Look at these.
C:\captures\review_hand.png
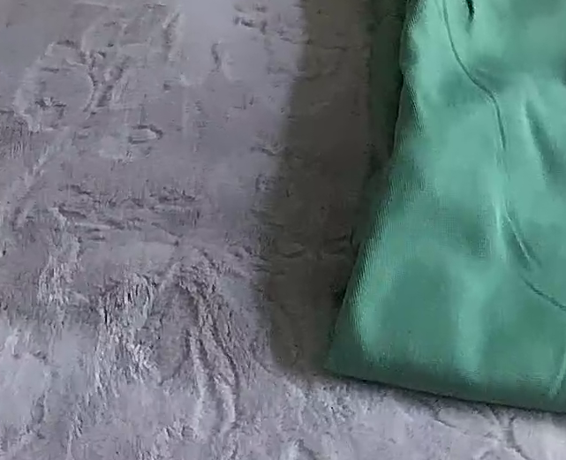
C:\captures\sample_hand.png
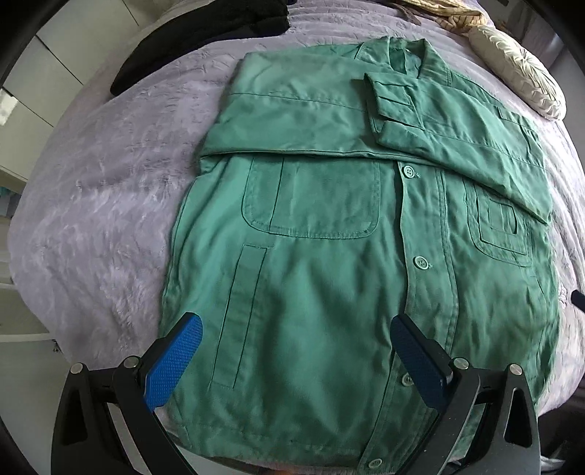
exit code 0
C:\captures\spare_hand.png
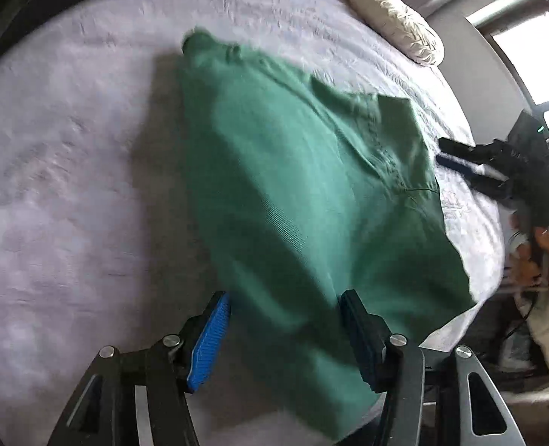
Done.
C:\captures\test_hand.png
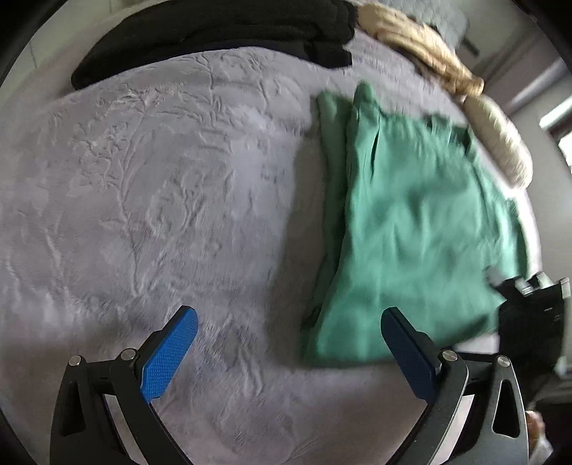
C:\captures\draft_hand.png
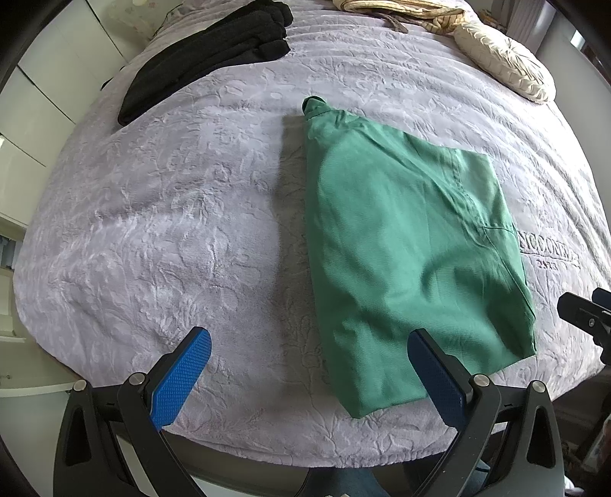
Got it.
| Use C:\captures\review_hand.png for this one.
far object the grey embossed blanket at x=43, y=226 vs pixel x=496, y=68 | pixel x=496, y=68 |
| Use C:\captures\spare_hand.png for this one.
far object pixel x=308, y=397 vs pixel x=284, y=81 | pixel x=284, y=81 |
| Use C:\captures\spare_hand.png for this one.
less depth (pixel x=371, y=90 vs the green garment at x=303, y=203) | green garment at x=303, y=203 |
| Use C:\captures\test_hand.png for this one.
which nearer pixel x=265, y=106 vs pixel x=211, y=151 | pixel x=211, y=151 |
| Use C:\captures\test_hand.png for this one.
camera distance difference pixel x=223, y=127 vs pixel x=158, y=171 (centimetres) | 3.3 |
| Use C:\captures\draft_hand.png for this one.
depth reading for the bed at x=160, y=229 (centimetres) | 26.7 |
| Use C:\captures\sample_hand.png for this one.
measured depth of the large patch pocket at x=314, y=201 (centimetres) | 19.6 |
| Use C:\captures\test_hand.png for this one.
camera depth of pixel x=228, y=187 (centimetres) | 20.9 |
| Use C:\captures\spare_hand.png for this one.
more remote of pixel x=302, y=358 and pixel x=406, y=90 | pixel x=406, y=90 |
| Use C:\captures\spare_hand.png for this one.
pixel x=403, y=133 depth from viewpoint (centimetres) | 23.6 |
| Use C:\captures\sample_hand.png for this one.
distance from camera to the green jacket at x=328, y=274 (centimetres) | 17.3 |
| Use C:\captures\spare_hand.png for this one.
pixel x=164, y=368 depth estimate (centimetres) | 6.1 |
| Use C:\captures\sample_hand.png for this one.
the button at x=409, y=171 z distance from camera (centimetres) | 19.6 |
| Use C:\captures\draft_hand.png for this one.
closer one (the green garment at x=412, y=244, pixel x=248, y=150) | green garment at x=412, y=244 |
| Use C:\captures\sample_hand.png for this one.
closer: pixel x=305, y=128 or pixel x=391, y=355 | pixel x=391, y=355 |
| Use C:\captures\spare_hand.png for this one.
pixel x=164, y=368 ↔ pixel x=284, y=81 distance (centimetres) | 23.0 |
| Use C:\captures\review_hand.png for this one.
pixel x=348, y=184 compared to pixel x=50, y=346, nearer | pixel x=50, y=346 |
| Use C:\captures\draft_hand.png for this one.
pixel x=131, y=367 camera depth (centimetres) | 22.1 |
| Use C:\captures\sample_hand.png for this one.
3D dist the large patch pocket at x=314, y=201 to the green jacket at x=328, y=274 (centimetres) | 6.7 |
